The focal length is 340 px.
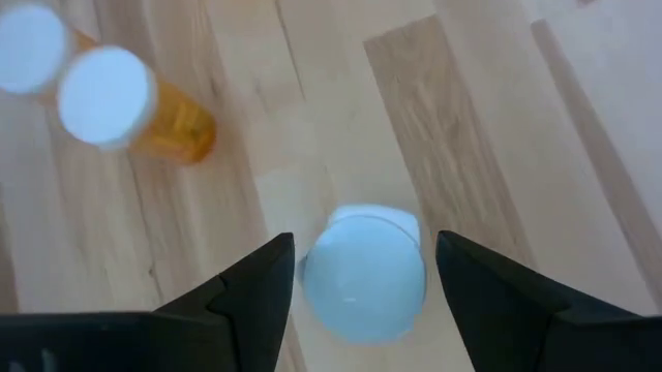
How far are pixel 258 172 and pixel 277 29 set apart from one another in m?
0.092

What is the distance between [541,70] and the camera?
18.4 cm

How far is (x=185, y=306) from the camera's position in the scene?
6.1cm

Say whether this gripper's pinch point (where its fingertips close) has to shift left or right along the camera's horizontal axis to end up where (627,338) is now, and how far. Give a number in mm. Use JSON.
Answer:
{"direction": "right", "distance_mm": 29}

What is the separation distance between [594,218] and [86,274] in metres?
0.299

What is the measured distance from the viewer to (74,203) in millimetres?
220

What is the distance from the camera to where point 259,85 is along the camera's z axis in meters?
0.209

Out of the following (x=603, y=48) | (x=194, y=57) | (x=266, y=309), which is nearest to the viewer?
(x=266, y=309)

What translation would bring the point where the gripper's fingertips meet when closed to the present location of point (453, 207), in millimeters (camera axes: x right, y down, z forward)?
(55, -10, 73)

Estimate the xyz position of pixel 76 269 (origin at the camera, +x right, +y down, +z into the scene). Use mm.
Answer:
(-167, 51, 214)

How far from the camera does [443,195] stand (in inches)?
7.26

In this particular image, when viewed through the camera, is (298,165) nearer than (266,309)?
No

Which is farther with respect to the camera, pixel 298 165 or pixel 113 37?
pixel 113 37

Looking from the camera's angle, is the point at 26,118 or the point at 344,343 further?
the point at 26,118

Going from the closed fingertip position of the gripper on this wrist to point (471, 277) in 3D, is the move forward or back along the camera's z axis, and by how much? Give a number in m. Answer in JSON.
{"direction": "back", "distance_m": 0.025}

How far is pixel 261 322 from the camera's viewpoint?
7.3 centimetres

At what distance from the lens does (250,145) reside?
20.5cm

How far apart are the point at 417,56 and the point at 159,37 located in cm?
17.1

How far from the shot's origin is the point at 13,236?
0.224 meters

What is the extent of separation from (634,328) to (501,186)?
147mm

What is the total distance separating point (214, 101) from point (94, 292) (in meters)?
0.143

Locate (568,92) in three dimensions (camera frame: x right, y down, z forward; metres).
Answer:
(0.127, -0.053, 0.180)

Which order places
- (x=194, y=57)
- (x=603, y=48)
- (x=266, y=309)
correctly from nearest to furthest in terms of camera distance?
(x=266, y=309) → (x=603, y=48) → (x=194, y=57)

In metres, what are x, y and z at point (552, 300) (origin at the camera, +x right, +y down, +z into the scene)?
(0.041, 0.021, 0.062)

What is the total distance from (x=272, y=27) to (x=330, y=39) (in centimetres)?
3.9

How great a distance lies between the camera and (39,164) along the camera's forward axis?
0.228 meters

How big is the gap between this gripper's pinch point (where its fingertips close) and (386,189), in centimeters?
8.4
